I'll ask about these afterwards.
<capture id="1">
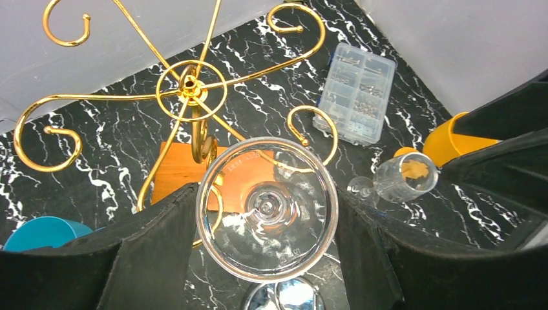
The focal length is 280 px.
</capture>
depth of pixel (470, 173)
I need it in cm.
18.1 cm.

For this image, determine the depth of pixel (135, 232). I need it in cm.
I'd say 8.3 cm.

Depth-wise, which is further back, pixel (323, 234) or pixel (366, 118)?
That's pixel (366, 118).

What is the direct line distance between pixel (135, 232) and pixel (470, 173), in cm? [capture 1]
I get 19.8 cm.

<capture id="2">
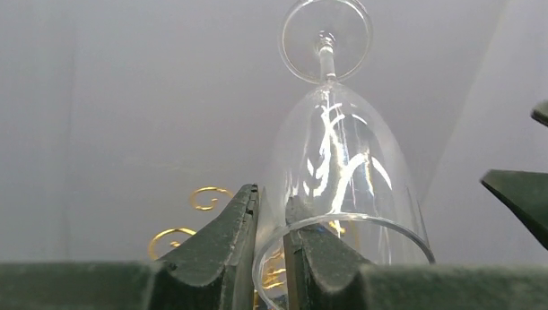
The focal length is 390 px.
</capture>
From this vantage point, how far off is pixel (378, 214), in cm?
Looks like 10.9 cm.

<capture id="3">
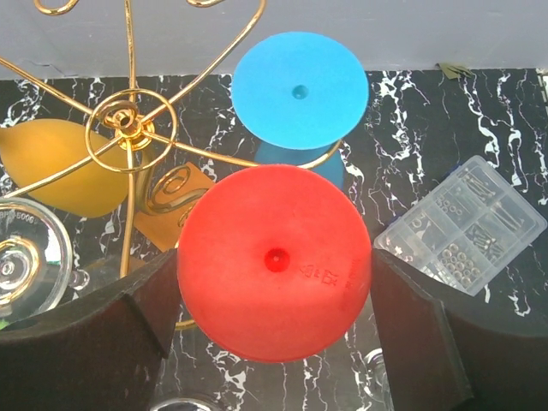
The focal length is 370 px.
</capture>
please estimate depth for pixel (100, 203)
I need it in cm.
The depth is 35.3 cm.

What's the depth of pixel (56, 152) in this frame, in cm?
Roughly 29.6 cm.

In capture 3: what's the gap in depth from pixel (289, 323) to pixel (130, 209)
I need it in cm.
7.3 cm farther.

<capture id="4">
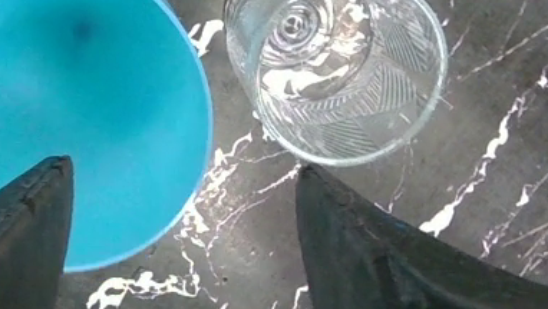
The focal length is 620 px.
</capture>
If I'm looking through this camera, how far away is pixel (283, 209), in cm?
Roughly 35.7 cm.

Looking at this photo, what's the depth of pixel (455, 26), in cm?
It's 33.6 cm away.

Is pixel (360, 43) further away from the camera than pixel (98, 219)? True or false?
true

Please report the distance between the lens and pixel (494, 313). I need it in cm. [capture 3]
It's roughly 8.0 cm from the lens.

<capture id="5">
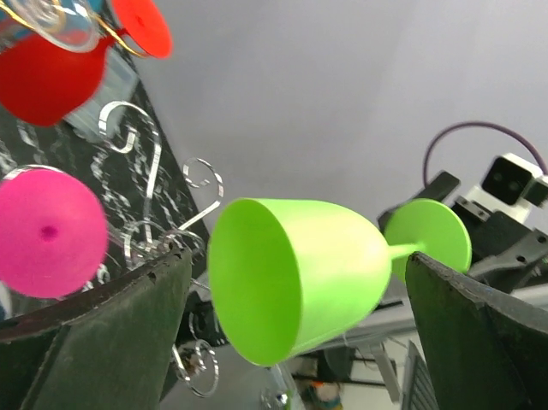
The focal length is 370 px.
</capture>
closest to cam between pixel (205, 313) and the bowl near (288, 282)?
The bowl near (288, 282) is nearer the lens.

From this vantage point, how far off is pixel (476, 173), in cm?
Roughly 72.9 cm.

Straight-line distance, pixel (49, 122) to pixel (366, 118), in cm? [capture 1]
About 61.6 cm apart.

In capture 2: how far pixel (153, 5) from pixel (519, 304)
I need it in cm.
Approximately 61.2 cm.

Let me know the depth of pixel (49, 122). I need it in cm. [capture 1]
Around 52.3 cm.

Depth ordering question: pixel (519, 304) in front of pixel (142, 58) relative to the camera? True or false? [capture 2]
true

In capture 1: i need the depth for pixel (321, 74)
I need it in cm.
Looks like 62.7 cm.

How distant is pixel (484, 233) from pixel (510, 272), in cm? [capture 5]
5.0 cm

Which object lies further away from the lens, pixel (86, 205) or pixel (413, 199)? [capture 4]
My answer is pixel (413, 199).

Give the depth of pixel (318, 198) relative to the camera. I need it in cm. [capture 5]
Maybe 86.6 cm.

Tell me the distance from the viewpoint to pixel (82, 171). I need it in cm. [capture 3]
It's about 31.6 cm away.

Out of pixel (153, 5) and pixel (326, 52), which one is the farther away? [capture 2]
Pixel (153, 5) is the farther one.

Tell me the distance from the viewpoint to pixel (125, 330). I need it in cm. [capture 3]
Approximately 9.1 cm.

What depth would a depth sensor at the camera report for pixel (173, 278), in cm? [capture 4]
Looks like 35.9 cm.

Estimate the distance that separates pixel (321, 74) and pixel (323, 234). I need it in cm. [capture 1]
About 55.1 cm apart.

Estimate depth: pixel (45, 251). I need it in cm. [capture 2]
I'd say 67.0 cm.

